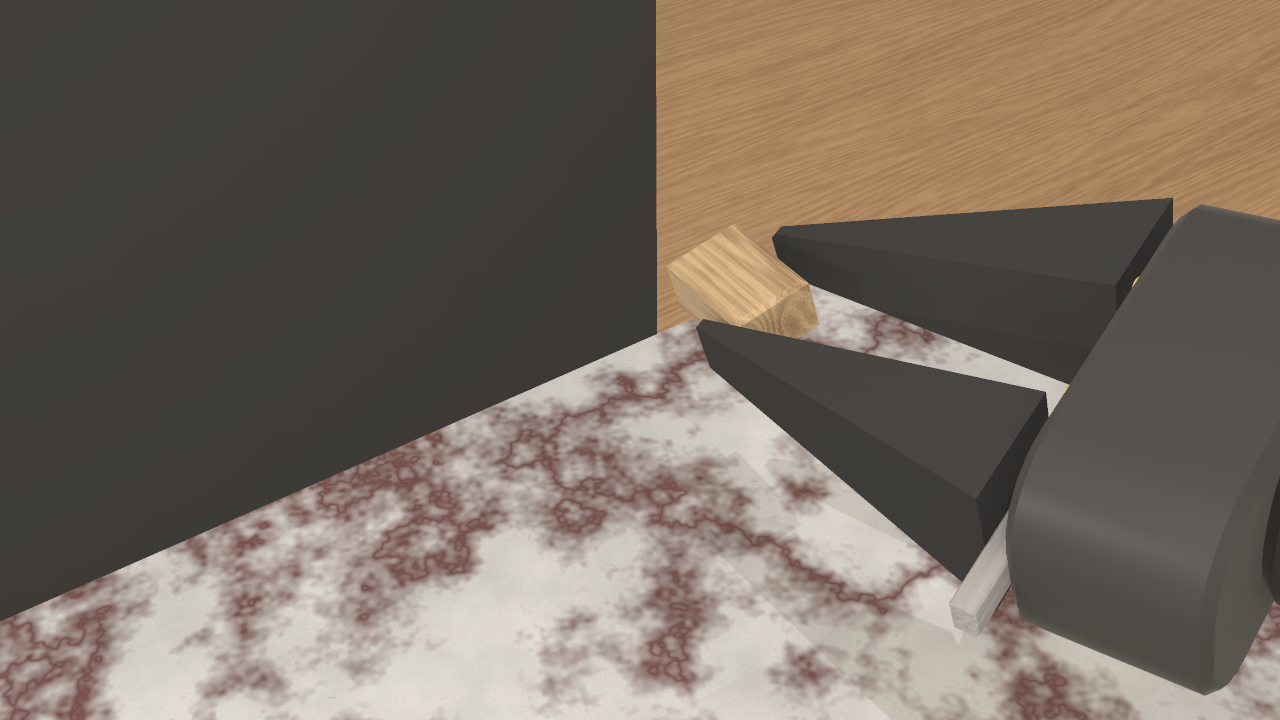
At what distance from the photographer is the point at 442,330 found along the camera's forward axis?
95.3 centimetres

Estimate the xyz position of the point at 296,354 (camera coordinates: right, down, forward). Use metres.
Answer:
(-0.222, -0.004, 0.892)

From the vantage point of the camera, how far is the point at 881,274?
35.1cm

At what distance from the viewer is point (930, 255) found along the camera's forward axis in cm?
33.5

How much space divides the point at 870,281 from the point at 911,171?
1.957 m

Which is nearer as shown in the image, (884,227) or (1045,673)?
(884,227)

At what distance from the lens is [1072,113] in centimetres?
238.9

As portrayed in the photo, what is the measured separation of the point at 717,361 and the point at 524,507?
0.940ft

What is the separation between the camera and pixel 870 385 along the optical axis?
0.310 meters

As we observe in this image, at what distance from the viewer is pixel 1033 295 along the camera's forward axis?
0.322 meters

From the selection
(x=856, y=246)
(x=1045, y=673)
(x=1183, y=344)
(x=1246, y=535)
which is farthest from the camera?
(x=1045, y=673)

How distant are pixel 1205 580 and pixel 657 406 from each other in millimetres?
435

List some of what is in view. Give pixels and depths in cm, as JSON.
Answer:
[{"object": "block", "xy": [743, 286], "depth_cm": 35.4}]

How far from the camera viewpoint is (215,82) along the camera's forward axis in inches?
29.87

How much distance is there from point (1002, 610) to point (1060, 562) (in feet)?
1.055

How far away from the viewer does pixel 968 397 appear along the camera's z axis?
296mm

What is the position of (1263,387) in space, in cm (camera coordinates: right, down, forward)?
(11.9, 0.5, 26.4)

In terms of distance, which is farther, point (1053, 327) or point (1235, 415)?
point (1053, 327)
